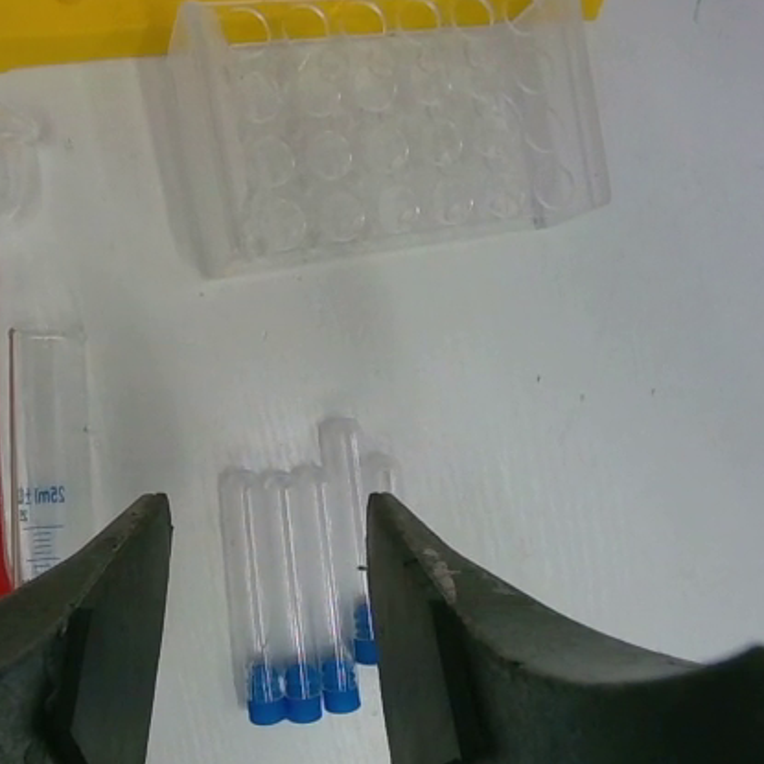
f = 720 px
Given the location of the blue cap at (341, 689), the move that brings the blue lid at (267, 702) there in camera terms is 25 millimeters right, 2 millimeters up and 6 millimeters forward.
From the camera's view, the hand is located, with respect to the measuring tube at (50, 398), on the right.
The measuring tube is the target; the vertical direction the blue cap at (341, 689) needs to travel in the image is up.
